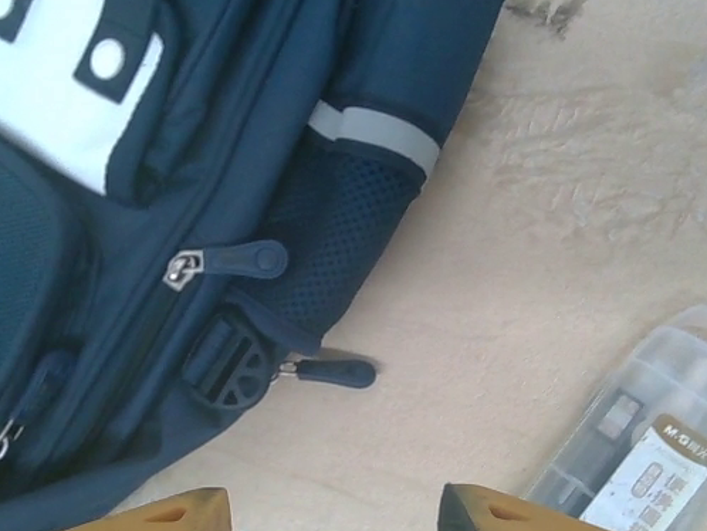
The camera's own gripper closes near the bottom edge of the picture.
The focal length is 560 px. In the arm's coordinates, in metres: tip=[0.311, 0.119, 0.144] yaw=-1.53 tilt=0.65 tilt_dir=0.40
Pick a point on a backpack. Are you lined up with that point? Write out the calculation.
Backpack: pixel (154, 175)
Where the gripper would land if lowered straight down: (430, 451)
Gap right in the picture: about -0.078 m
Gap up in the picture: about 0.092 m
Picture right, in the arm's axes = (cos(yaw), sin(yaw)) = (cos(-1.53), sin(-1.53)) = (0.041, -0.999)
Picture up, in the arm's axes = (-sin(yaw), cos(yaw)) = (0.999, 0.041)
Move = gap right * picture right + gap up * picture up = -0.078 * (0.041, -0.999) + 0.092 * (0.999, 0.041) = (0.089, 0.082) m
New position = tip + move = (0.311, 0.119) + (0.089, 0.082) = (0.400, 0.201) m
Distance to move = sqrt(0.089^2 + 0.082^2) = 0.121 m
Lined up (within 0.02 m)? 0.121 >= 0.02, so no
